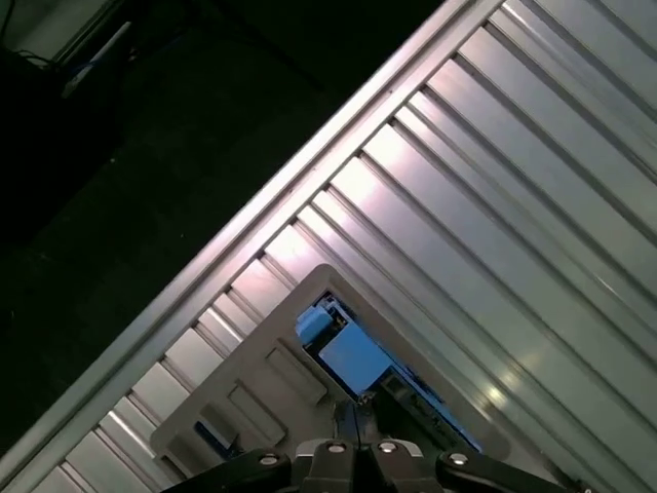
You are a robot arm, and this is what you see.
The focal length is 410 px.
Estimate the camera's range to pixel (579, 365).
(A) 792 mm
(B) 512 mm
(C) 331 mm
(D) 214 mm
C
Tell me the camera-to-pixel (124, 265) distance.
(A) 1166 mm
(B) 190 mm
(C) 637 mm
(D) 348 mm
A
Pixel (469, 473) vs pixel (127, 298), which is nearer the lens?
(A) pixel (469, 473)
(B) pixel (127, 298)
A
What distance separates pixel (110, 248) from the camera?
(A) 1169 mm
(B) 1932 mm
A
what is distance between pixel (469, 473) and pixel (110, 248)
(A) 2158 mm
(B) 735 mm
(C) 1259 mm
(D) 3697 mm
C
